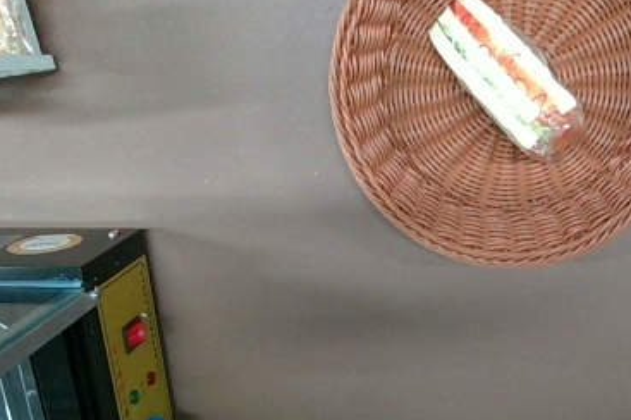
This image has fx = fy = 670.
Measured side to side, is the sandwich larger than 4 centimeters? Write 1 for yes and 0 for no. 1
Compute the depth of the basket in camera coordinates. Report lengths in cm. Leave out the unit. 58.5
